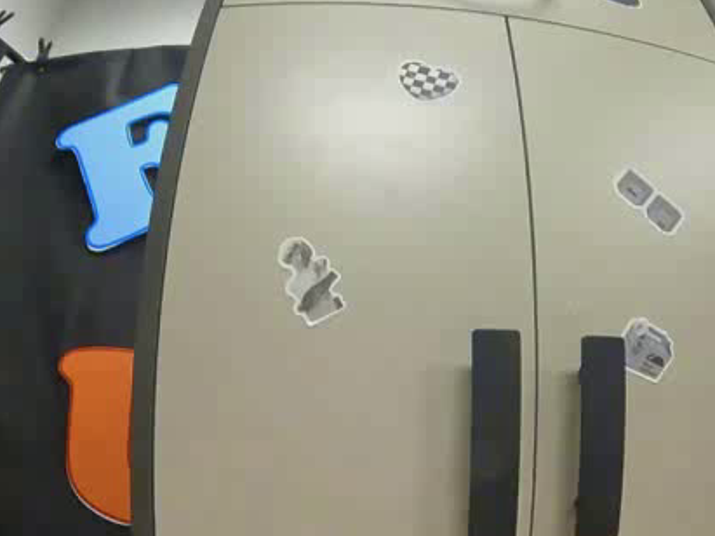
- How far is the shoe cabinet seen at (472, 408) from me, looking through this camera?
- 30.1 cm
- Using depth, how far is the shoe cabinet seen at (472, 408) from the point at (541, 265)?
- 12.7 cm
- how far away is the point at (63, 150) from the camera in this shot
- 89.5 cm
- distance from the point at (127, 390) to the point at (2, 462)?
- 24.5 cm
- For this image, determine the depth of the point at (585, 254).
- 36.6 cm
- Tell me by how much the point at (127, 390) is farther from the camera than the point at (541, 265).
- 39.5 cm
